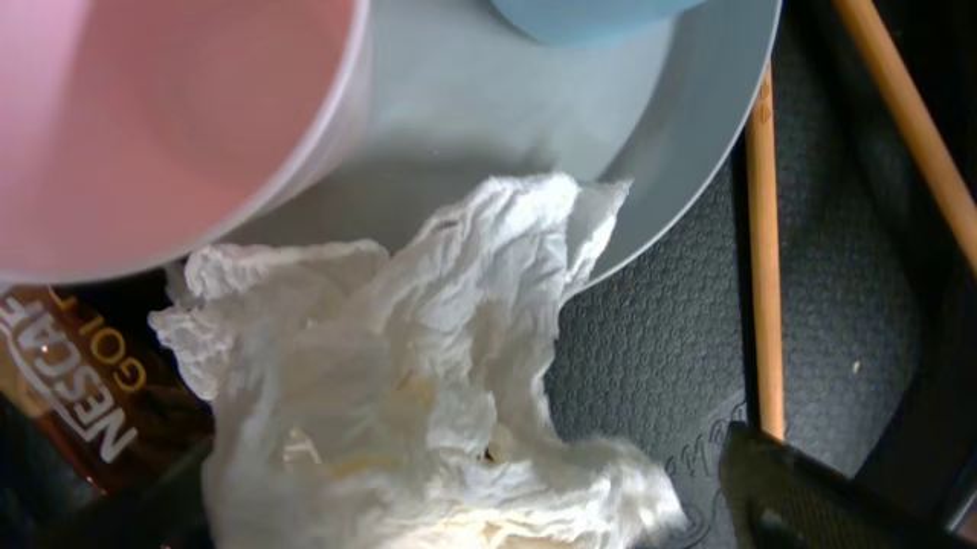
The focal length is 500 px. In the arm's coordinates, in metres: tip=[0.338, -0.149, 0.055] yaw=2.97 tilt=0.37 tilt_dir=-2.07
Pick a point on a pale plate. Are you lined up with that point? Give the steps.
Pale plate: at (612, 138)
Spot straight below the gripper: (463, 362)
Gap right in the picture ≈ 0.045 m
Gap up in the picture ≈ 0.069 m
Picture right, in the arm's axes = (cos(yaw), sin(yaw)) = (cos(2.97), sin(2.97)) = (-0.985, 0.171)
Picture up, in the arm's axes = (-sin(yaw), cos(yaw)) = (-0.171, -0.985)
Move = gap right × picture right + gap up × picture up = 0.045 × (-0.985, 0.171) + 0.069 × (-0.171, -0.985) = (-0.056, -0.060) m
New position = tip + move = (0.338, -0.149) + (-0.056, -0.060) = (0.282, -0.209) m
Distance to move = √((-0.056)² + (-0.060)²) = 0.082 m
Lined up (within 0.02 m)? 0.082 ≥ 0.02, so no
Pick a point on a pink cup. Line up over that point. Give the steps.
Pink cup: at (153, 105)
Spot straight below the gripper: (463, 362)
Gap right in the picture ≈ -0.075 m
Gap up in the picture ≈ 0.071 m
Picture right, in the arm's axes = (cos(yaw), sin(yaw)) = (cos(2.97), sin(2.97)) = (-0.985, 0.171)
Picture up, in the arm's axes = (-sin(yaw), cos(yaw)) = (-0.171, -0.985)
Move = gap right × picture right + gap up × picture up = -0.075 × (-0.985, 0.171) + 0.071 × (-0.171, -0.985) = (0.062, -0.083) m
New position = tip + move = (0.338, -0.149) + (0.062, -0.083) = (0.400, -0.232) m
Distance to move = √(0.062² + (-0.083)²) = 0.104 m
Lined up before moving (within 0.02 m)? 0.104 ≥ 0.02, so no
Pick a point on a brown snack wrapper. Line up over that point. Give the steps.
Brown snack wrapper: at (69, 380)
Spot straight below the gripper: (463, 362)
Gap right in the picture ≈ -0.085 m
Gap up in the picture ≈ 0.010 m (measured parallel to the ground, though from here the point appears below the landing spot)
Picture right, in the arm's axes = (cos(yaw), sin(yaw)) = (cos(2.97), sin(2.97)) = (-0.985, 0.171)
Picture up, in the arm's axes = (-sin(yaw), cos(yaw)) = (-0.171, -0.985)
Move = gap right × picture right + gap up × picture up = -0.085 × (-0.985, 0.171) + 0.010 × (-0.171, -0.985) = (0.082, -0.024) m
New position = tip + move = (0.338, -0.149) + (0.082, -0.024) = (0.420, -0.173) m
Distance to move = √(0.082² + (-0.024)²) = 0.085 m
Lined up before moving (within 0.02 m)? 0.085 ≥ 0.02, so no
